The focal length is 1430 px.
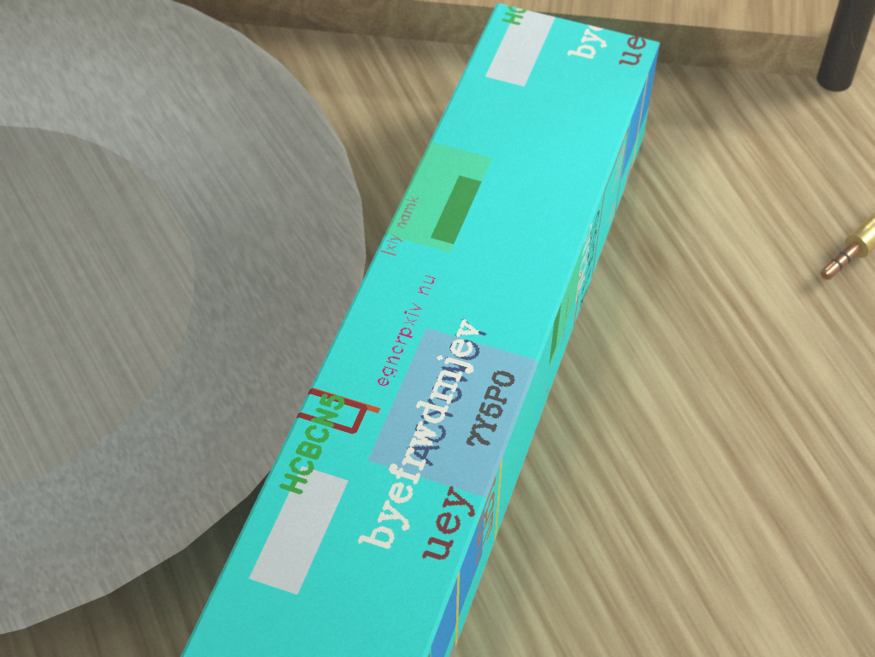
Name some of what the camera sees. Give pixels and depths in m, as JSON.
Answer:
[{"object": "plug", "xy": [854, 247], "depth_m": 0.377}]

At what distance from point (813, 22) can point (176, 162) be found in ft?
0.609

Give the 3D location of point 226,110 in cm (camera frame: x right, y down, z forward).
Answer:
(-5.8, -6.0, 39.3)

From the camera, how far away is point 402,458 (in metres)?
0.302

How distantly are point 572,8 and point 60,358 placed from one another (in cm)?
17.6

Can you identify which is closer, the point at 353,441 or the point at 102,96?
the point at 353,441

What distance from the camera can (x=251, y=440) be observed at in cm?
32.8

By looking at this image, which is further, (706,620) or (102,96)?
(102,96)

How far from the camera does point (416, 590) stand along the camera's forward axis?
285 mm

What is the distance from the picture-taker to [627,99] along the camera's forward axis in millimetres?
364

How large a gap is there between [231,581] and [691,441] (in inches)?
4.83

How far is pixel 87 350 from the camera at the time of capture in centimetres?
35.9

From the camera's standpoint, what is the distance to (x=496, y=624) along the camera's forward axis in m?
0.321

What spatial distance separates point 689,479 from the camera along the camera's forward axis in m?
0.343

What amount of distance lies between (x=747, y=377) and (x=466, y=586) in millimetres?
99

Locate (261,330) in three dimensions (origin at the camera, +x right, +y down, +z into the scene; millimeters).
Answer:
(-43, 1, 353)

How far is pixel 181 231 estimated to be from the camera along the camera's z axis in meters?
0.381

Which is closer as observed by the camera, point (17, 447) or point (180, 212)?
point (17, 447)
